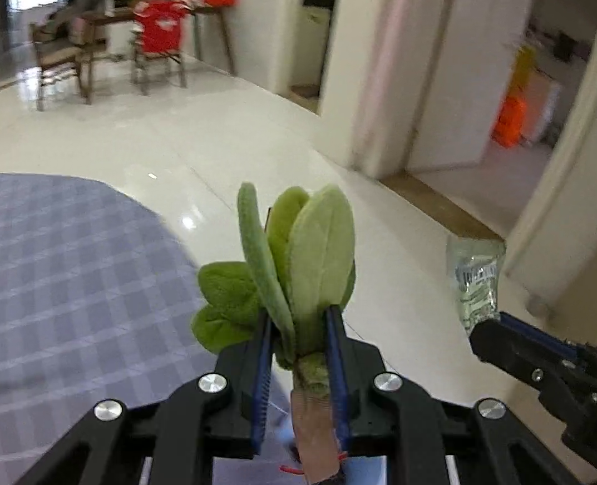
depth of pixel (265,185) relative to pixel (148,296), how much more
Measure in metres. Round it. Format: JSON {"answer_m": 1.4}
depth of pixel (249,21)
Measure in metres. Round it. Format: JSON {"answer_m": 2.5}
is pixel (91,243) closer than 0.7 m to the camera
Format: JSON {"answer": true}
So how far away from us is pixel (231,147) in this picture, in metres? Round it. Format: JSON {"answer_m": 1.9}
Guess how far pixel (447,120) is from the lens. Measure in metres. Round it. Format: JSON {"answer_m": 1.8}
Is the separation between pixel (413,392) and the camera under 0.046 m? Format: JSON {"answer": false}
